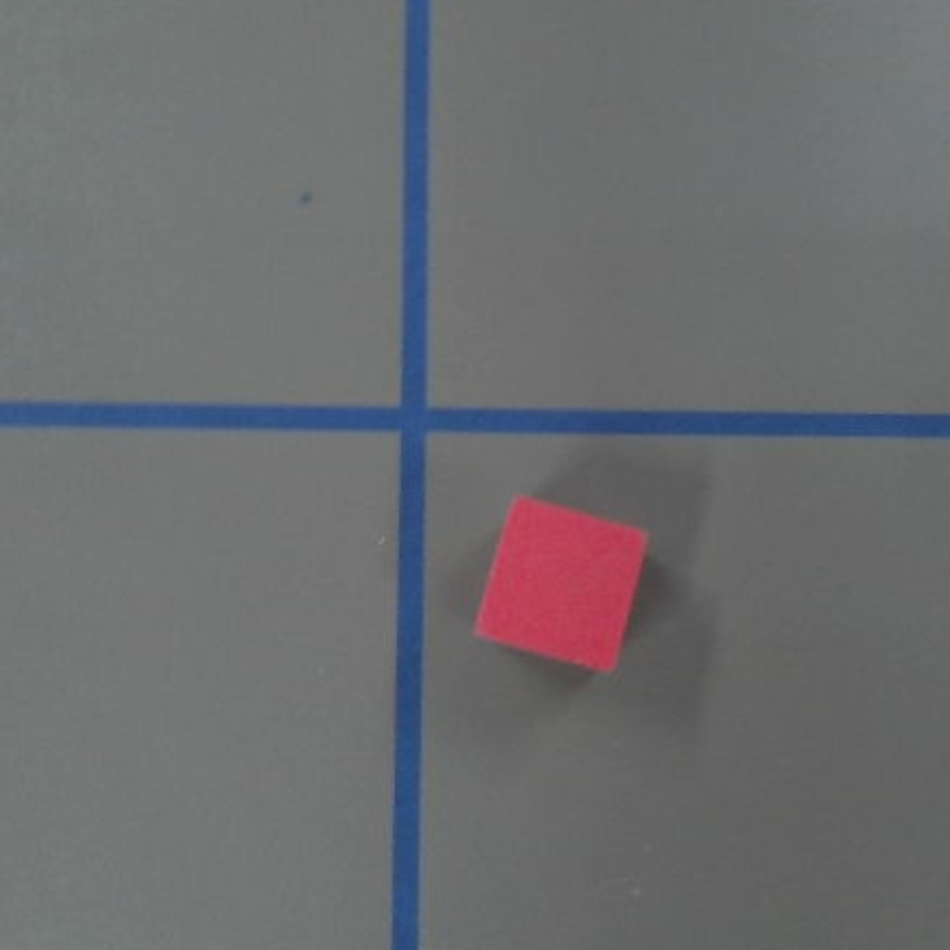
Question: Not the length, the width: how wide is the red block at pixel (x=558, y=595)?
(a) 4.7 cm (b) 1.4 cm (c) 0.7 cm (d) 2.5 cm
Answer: (a) 4.7 cm

